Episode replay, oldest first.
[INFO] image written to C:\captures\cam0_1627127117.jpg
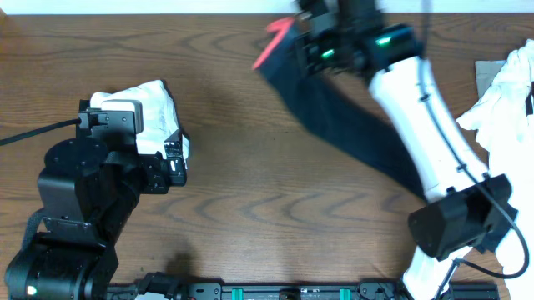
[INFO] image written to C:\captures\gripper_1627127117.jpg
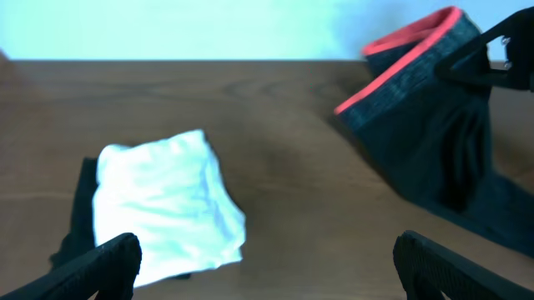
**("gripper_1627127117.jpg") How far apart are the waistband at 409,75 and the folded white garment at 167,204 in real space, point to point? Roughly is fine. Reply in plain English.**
I get 36 cm.

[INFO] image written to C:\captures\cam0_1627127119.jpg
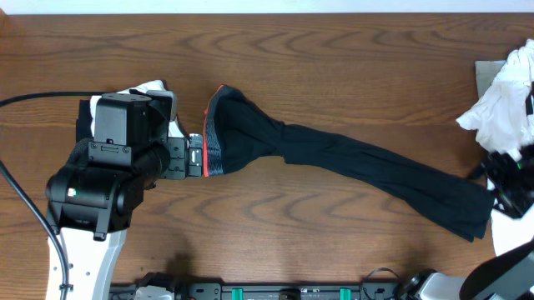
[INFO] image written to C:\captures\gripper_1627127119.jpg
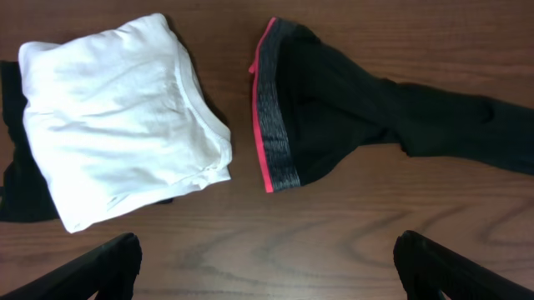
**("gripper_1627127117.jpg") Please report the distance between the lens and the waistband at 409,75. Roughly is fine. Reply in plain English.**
That's 30 cm.

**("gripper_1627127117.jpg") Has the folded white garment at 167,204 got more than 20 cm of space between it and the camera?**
Yes.

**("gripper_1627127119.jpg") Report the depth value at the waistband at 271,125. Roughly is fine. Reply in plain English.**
It's about 36 cm away.

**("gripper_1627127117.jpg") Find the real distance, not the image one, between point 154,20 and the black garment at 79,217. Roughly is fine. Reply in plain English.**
About 42 cm, straight-line.

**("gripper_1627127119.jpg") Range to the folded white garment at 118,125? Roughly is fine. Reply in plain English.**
I'd say 30 cm.

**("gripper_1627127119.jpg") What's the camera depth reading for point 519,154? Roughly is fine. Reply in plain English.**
I'd say 39 cm.

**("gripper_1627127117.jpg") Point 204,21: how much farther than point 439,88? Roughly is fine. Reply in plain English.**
By about 28 cm.

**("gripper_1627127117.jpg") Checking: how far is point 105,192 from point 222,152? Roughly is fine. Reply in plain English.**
Around 21 cm.

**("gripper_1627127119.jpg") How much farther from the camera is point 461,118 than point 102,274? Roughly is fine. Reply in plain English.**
Point 461,118 is farther by 31 cm.

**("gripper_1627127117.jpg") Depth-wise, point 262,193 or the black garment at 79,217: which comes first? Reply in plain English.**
The black garment at 79,217 is closer to the camera.

